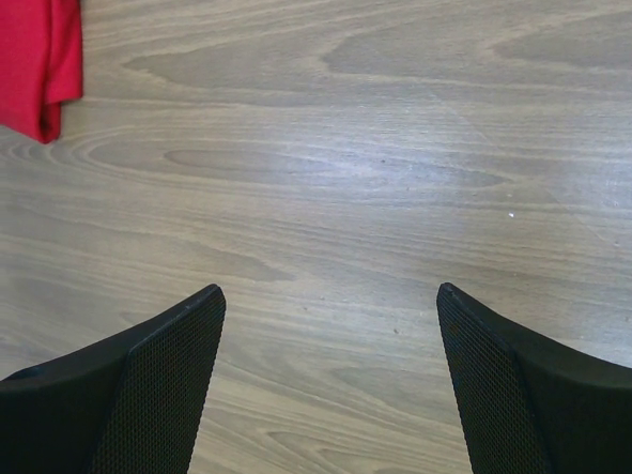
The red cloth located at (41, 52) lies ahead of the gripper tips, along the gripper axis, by 10.8 inches.
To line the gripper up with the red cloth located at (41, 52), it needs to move 10.0 inches left.
